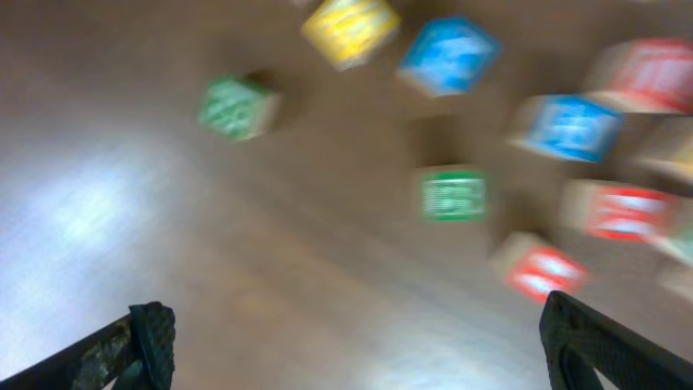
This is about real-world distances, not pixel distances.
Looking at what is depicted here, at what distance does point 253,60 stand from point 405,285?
18.9 cm

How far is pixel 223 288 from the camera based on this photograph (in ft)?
0.89

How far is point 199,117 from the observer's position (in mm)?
245

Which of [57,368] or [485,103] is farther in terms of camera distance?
[485,103]

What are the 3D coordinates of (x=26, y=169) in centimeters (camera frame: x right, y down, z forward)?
(-24.7, -2.0, 26.8)

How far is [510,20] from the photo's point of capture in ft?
0.70

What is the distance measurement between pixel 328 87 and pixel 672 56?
0.19 m

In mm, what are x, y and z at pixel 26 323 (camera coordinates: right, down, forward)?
(-276, 110, 299)

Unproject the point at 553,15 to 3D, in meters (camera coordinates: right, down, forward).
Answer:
(0.125, -0.109, 0.210)

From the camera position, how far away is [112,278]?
0.922ft

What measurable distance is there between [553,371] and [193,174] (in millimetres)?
243

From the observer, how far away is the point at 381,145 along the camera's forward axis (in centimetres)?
23.7

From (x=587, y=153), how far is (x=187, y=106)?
255mm

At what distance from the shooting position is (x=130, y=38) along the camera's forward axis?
9.40 inches

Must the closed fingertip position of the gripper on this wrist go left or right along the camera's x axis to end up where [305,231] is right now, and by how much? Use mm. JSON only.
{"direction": "left", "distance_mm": 29}

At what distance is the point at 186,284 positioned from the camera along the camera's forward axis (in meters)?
0.28

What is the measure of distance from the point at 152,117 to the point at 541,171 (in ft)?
0.89

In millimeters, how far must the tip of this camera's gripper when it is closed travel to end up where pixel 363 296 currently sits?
172

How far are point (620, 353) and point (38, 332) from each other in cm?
40.4

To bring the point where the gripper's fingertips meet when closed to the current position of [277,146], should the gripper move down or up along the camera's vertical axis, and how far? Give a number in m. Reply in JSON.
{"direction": "up", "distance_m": 0.068}

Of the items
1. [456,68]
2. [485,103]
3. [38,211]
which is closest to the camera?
[456,68]

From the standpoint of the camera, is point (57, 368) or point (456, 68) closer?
point (57, 368)

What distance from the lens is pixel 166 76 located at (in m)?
0.24

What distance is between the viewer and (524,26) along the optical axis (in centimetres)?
21.3

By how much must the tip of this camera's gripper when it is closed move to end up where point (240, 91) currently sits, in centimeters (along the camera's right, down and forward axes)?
(-6.2, -9.5, 11.3)

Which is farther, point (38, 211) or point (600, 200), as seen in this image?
point (38, 211)

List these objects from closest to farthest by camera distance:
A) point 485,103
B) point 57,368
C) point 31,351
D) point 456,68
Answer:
point 57,368 < point 456,68 < point 485,103 < point 31,351
